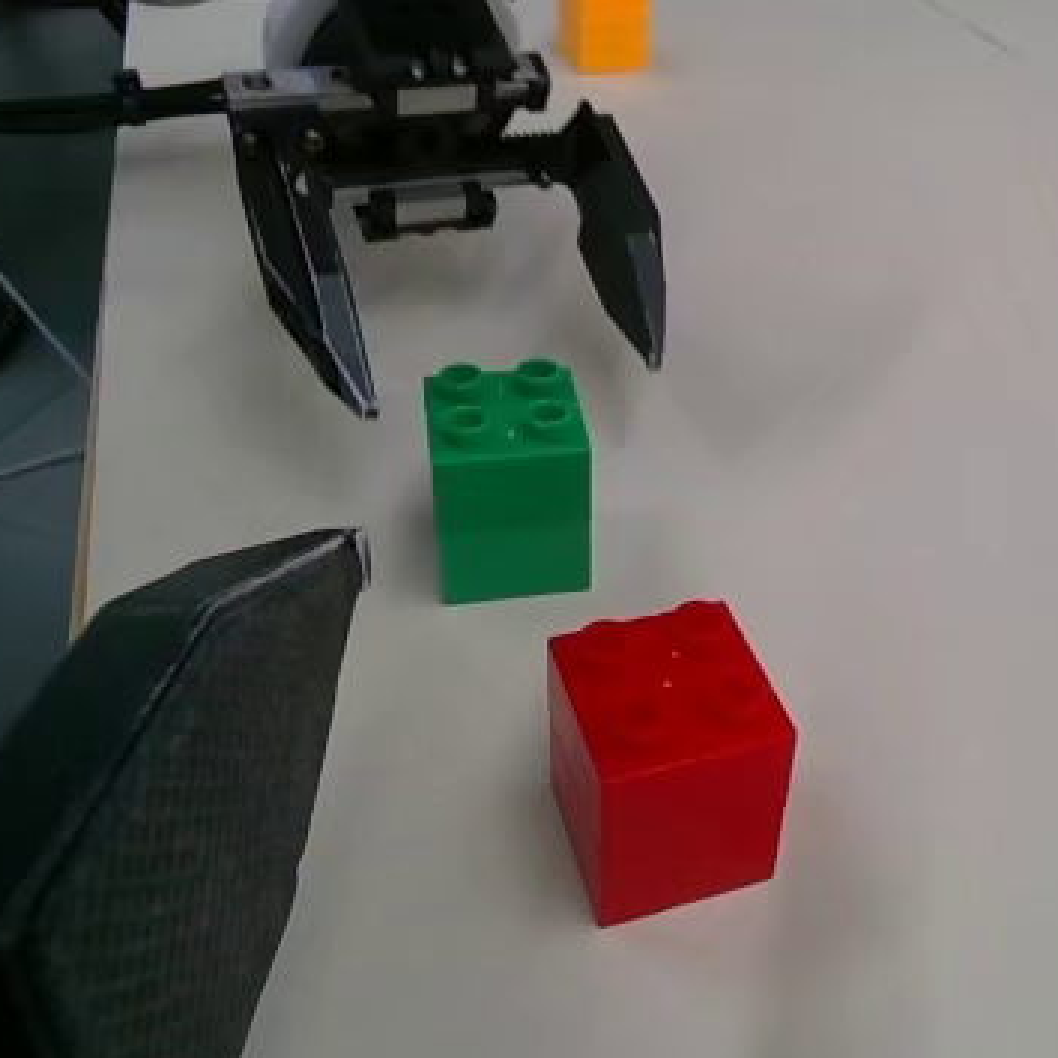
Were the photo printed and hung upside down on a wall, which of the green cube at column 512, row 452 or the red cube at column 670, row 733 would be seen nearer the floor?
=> the green cube
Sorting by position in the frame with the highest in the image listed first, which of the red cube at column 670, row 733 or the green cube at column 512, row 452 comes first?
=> the green cube
